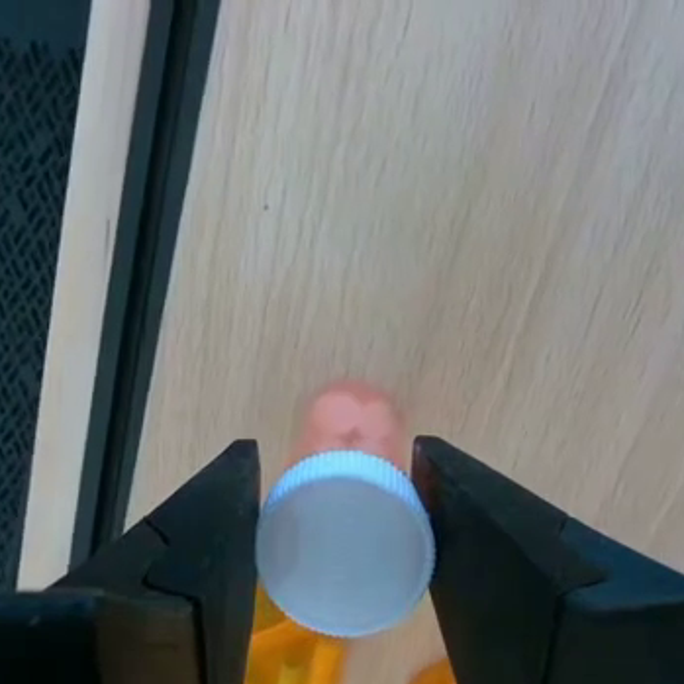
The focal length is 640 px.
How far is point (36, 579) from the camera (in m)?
0.20
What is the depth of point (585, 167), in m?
0.13
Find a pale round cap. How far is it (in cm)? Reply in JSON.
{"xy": [343, 537], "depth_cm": 9.0}
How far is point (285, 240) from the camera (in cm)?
14.3
